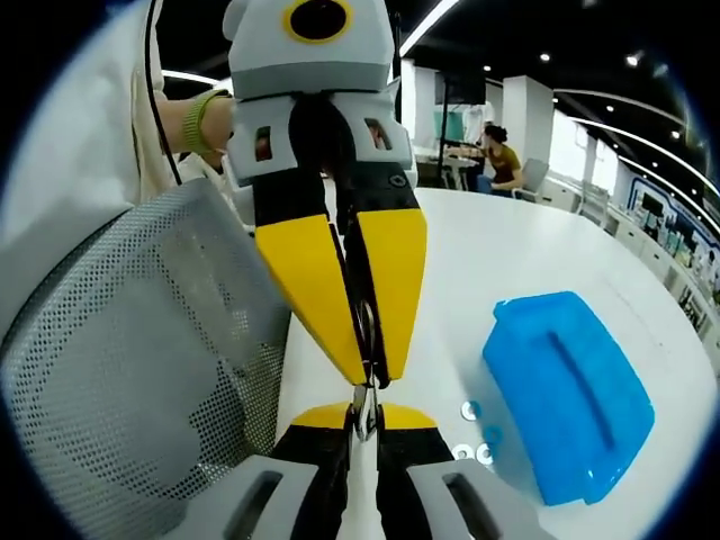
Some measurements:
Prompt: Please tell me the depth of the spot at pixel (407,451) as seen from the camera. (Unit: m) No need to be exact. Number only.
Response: 0.06

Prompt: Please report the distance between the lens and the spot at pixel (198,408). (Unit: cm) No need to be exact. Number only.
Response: 14

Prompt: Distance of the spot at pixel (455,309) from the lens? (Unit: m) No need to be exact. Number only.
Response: 0.23

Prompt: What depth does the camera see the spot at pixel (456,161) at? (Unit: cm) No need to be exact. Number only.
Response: 177

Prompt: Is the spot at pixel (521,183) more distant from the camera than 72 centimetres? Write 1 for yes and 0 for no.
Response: 1

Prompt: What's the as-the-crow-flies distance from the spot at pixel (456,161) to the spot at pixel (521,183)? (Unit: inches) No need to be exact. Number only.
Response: 24

